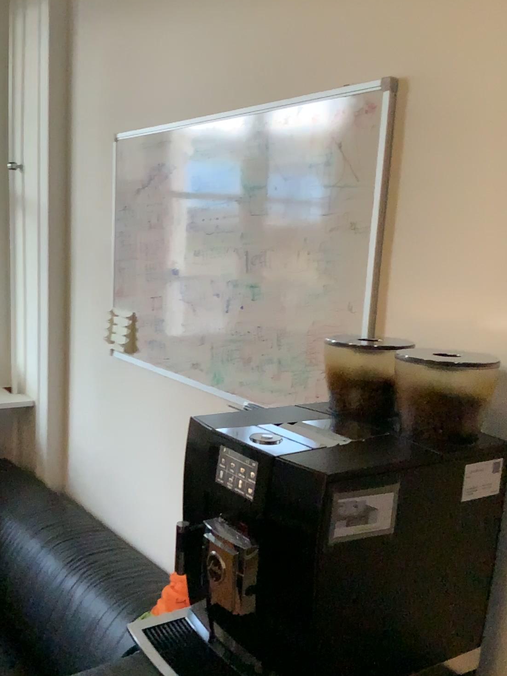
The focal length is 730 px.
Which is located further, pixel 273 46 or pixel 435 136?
pixel 273 46

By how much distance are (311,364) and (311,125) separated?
49 cm

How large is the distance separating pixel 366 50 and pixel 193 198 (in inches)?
26.3

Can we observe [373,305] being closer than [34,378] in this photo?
Yes

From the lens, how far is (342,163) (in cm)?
147

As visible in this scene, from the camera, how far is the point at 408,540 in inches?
40.0

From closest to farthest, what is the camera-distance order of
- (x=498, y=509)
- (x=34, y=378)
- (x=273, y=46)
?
(x=498, y=509) → (x=273, y=46) → (x=34, y=378)

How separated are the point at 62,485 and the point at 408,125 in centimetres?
204

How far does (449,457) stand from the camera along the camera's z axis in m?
1.05

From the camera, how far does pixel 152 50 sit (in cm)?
213

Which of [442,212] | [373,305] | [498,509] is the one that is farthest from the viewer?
[373,305]

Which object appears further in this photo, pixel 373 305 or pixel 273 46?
pixel 273 46

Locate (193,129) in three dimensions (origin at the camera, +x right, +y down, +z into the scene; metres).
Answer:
(-0.16, -0.54, 1.94)

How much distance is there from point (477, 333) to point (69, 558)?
1.51m

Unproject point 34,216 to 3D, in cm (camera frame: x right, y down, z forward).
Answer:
(-89, -50, 298)

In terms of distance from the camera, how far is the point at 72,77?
2.63 metres

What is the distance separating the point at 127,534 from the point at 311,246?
4.08 feet

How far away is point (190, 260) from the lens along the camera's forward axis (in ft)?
6.48

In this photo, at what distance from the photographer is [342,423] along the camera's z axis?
1219 millimetres

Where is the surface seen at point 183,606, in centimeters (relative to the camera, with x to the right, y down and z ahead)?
(-14, 55, 147)

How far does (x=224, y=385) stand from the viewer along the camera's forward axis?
184 cm

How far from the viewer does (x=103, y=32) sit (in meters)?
2.40

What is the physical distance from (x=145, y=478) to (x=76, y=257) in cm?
89
